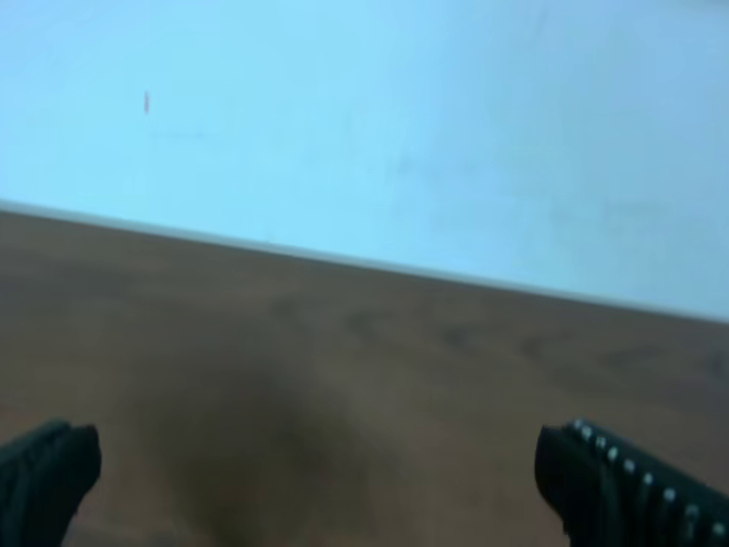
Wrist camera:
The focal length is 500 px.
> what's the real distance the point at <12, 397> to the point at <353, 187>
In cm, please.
39.2cm
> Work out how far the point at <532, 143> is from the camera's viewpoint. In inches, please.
20.9in
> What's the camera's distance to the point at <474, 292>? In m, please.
0.637m
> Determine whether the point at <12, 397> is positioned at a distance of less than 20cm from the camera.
no
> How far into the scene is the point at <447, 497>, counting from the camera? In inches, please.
17.0in
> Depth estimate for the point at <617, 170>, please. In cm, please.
55.5cm
